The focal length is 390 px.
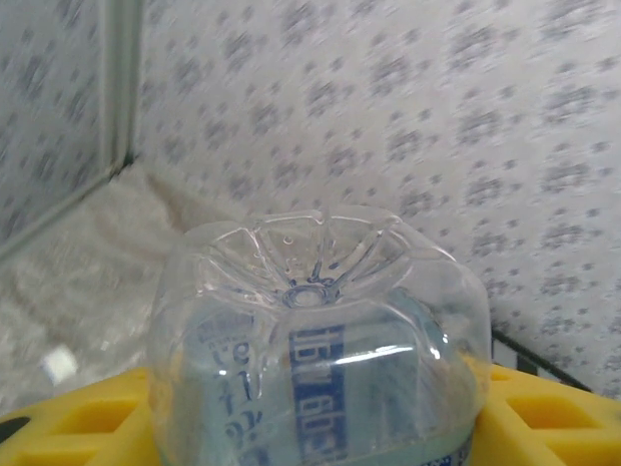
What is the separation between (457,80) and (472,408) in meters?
0.418

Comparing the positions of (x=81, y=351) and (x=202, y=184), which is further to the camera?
(x=202, y=184)

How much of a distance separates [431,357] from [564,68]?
0.427m

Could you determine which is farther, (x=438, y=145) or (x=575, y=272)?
(x=575, y=272)

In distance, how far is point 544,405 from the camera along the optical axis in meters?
0.069

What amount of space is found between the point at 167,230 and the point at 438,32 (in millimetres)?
418

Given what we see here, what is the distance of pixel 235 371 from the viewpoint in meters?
0.059

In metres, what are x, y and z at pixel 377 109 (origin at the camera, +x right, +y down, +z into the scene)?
(0.079, -0.146, 0.465)

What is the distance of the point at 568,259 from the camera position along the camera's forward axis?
50.5 cm

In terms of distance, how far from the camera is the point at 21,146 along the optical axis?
451 mm

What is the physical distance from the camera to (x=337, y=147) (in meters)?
0.514

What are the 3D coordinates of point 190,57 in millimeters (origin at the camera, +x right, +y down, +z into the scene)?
(-153, -224, 500)

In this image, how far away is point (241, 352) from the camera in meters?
0.061

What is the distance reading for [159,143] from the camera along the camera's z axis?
1.996 feet

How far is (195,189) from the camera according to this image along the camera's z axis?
623mm

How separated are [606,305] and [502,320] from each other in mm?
138

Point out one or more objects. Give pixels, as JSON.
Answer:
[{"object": "clear plastic bottle", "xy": [317, 351]}]
